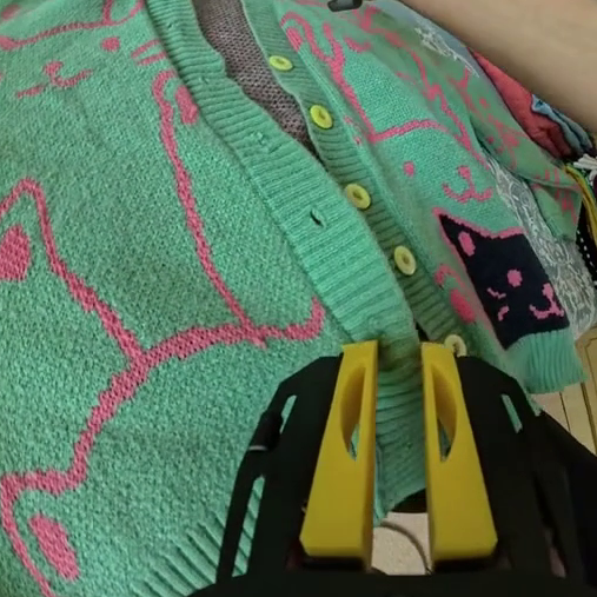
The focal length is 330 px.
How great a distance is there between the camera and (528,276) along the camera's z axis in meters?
0.28

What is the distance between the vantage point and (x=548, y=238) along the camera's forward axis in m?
0.51

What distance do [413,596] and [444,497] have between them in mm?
26

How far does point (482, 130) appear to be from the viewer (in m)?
0.47

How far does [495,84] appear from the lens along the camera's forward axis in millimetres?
726

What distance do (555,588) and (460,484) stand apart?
3.3cm

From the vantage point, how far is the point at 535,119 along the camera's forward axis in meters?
0.66

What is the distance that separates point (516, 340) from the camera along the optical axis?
10.67 inches

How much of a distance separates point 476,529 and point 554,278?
1.904ft

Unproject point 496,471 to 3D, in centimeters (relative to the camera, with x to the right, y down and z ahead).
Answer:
(4.5, 4.0, 6.0)

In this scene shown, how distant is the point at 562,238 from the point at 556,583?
74.1 cm

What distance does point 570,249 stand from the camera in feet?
1.84

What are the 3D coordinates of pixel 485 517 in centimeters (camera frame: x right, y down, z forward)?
(3.8, 4.6, 5.2)

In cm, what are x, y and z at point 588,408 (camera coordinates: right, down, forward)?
(156.9, 56.2, 126.2)

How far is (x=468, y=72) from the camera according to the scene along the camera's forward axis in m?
0.54

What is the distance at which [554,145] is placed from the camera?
72.5 cm
